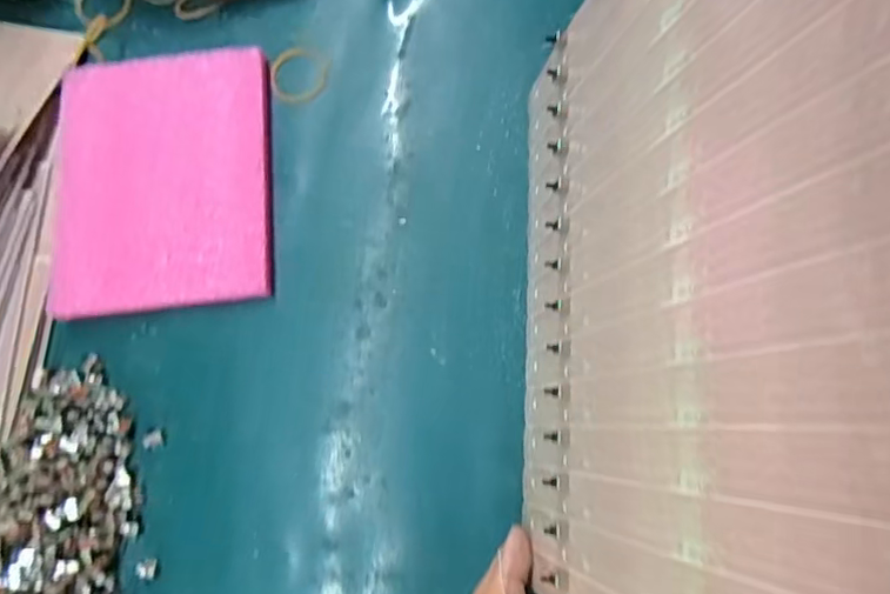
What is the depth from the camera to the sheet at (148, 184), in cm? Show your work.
Opposite edges: (165, 55), (163, 310)
Physical size parallel to the image plane ≈ 13.5 cm
Size in the image = √((165 − 163)² + (310 − 55)²) = 255 px
Focal length ≈ 660 px
Depth = focal length × physical size / size in the image = 660 × 13.5 / 255 = 34.9 cm
